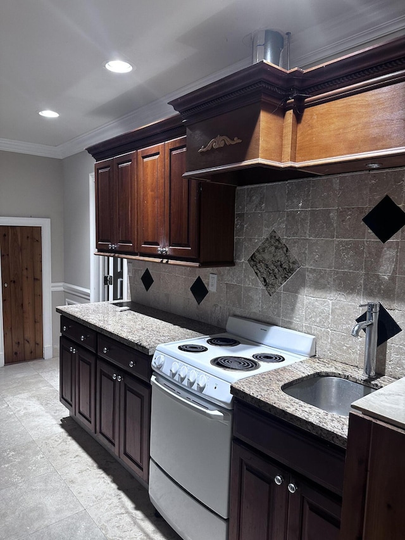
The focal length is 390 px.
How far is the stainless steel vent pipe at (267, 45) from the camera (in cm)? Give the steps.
Edge pixels: (268, 29), (268, 62)
Actual size ≈ 16.5 cm
Size in the image = 62 - 29 = 33 px
Depth = focal length · actual size / size in the image = 390 · 16.5 / 33 = 195.0 cm
